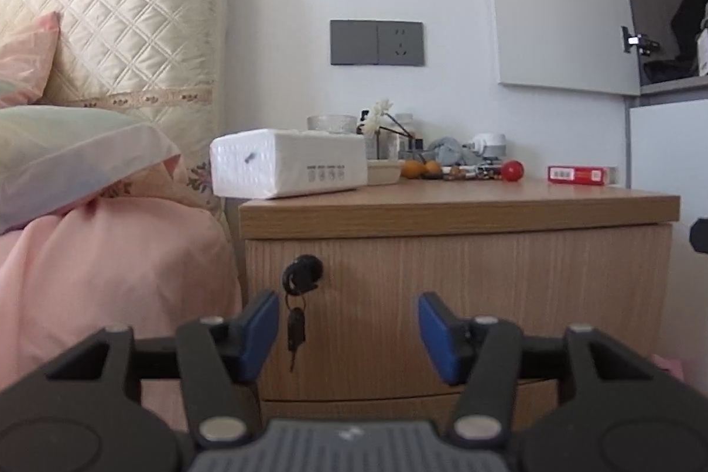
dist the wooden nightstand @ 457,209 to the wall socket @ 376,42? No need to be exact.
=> Approx. 52 centimetres
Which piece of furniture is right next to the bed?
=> the wooden nightstand
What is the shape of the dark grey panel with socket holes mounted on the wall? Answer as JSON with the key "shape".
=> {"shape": "rectangular"}
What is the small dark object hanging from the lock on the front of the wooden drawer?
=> It is a key.
